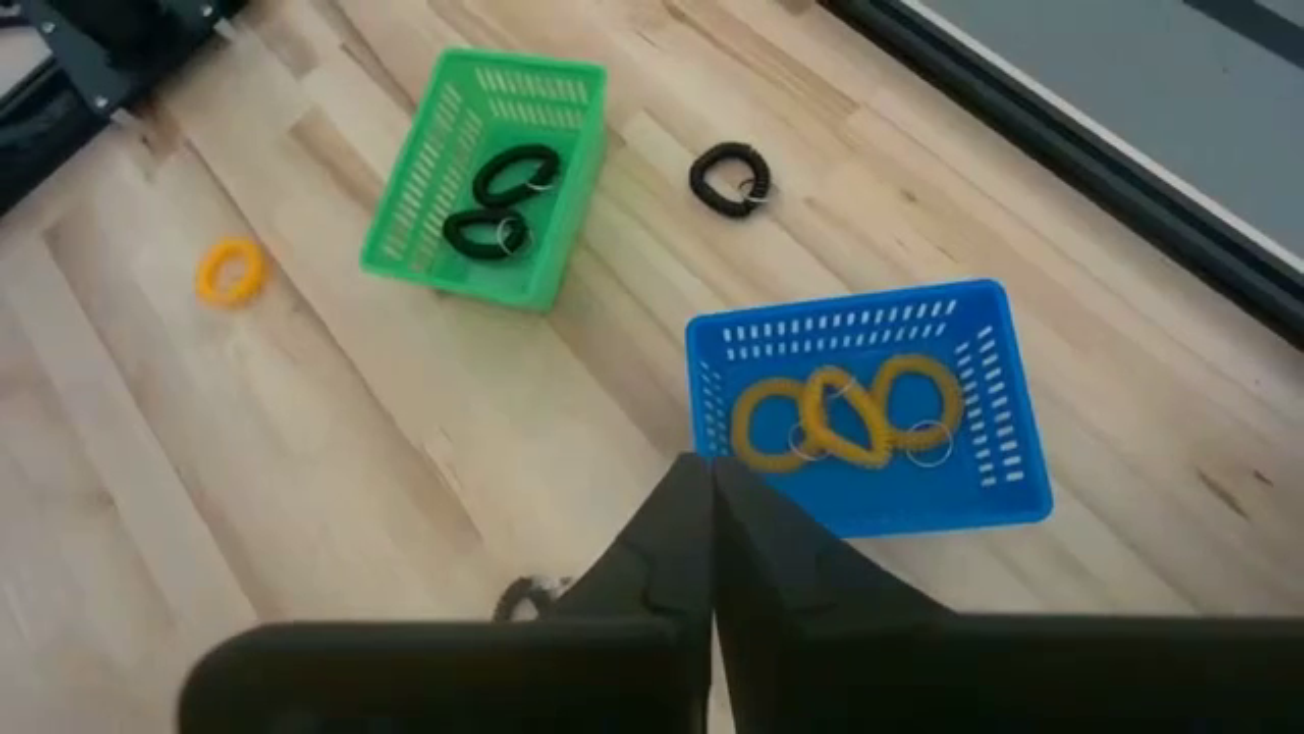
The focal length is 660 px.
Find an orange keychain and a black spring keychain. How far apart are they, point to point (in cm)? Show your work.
Orange keychain: pixel (237, 247), depth ≈ 47.3 cm
Black spring keychain: pixel (730, 151), depth ≈ 41.5 cm
Gap across the image ≈ 35.2 cm
Depth gap = 47.3 − 41.5 = 5.8 cm
Straight-line distance = √(gap across the image² + depth gap²) = √(35.2² + 5.8²) = 35.7 cm
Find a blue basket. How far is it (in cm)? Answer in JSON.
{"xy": [944, 323], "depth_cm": 34.5}
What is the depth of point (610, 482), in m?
0.382
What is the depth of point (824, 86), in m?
0.420
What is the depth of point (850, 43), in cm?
42.4
